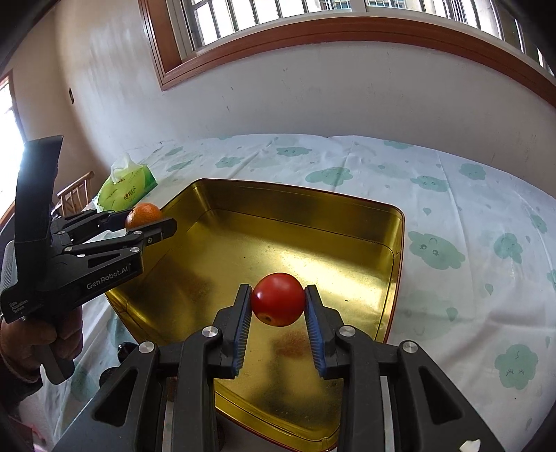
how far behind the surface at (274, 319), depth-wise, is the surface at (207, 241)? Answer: roughly 5.1 in
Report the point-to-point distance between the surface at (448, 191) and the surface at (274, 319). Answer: roughly 11.4 in
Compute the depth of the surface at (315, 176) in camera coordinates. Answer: roughly 11.6 in
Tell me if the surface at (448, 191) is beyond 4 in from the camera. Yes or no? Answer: yes
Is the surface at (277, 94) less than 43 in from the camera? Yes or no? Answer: yes
